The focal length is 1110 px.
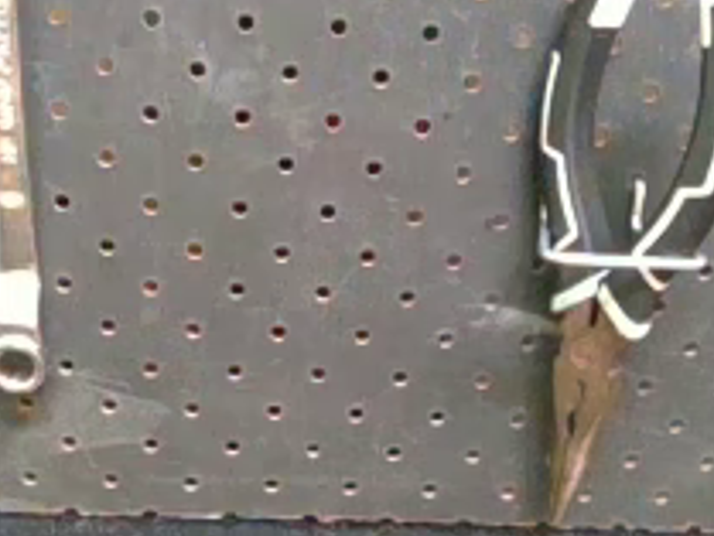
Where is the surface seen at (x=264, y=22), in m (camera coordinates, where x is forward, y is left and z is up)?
(0.313, 0.026, 0.067)

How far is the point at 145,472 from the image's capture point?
35.0 centimetres

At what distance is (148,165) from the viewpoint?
1.056ft

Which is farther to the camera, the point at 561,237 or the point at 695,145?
the point at 561,237

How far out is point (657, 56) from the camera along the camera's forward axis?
32.5 centimetres

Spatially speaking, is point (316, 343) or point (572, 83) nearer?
point (572, 83)

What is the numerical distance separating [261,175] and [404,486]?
112 millimetres

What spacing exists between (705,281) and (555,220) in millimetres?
59

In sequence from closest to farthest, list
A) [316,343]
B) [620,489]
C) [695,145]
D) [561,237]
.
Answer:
[695,145]
[561,237]
[316,343]
[620,489]

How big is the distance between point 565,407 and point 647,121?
0.09 meters

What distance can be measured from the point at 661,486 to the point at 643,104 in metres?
0.13

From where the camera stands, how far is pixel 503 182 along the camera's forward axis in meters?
0.33

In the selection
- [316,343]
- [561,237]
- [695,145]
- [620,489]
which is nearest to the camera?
[695,145]

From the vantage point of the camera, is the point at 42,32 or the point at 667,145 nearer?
the point at 42,32

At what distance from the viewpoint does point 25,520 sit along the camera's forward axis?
34.7 cm

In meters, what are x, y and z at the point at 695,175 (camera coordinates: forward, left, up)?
(0.296, -0.087, 0.023)

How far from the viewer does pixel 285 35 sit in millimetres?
315

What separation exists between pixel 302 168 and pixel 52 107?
7.3 centimetres

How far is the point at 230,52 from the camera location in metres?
0.31

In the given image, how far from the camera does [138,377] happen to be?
0.34 m

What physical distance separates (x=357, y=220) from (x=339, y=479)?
0.283ft

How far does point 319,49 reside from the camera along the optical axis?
31.7 cm

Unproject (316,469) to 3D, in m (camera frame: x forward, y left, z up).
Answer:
(0.354, 0.013, -0.065)
